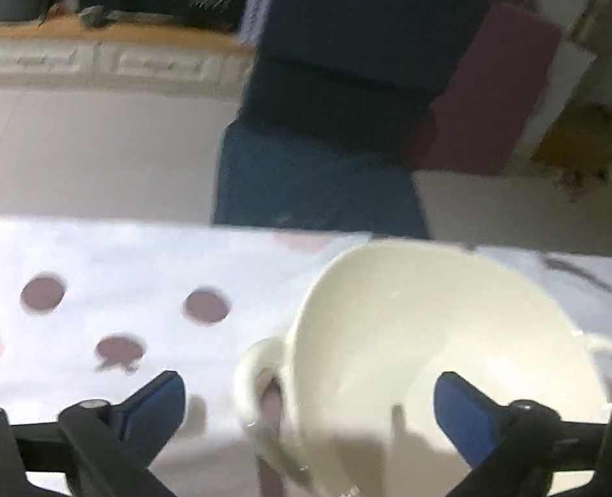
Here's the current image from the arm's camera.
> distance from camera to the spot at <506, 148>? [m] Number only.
1.978
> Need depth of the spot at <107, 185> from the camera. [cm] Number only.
128.9
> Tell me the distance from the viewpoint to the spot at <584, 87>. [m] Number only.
2.493
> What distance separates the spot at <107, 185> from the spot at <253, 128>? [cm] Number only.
62.4
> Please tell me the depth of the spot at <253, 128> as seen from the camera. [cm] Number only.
87.4
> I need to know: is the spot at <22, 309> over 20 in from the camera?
No.
